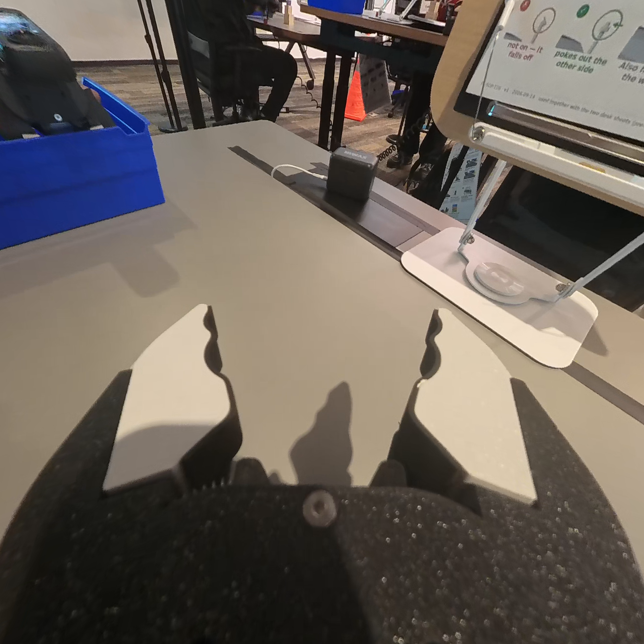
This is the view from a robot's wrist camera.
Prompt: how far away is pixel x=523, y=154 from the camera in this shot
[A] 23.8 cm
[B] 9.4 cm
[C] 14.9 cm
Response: A

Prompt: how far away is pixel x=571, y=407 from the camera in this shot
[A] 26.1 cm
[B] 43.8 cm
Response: A

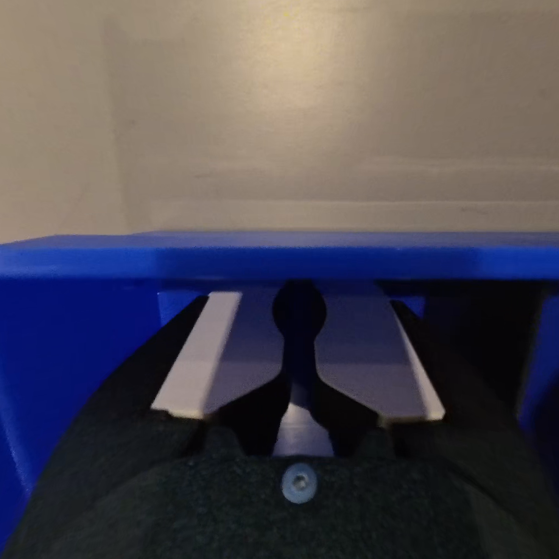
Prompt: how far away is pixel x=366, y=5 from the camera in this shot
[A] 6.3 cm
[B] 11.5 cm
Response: B

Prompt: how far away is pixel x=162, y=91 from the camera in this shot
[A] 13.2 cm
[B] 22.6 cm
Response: A

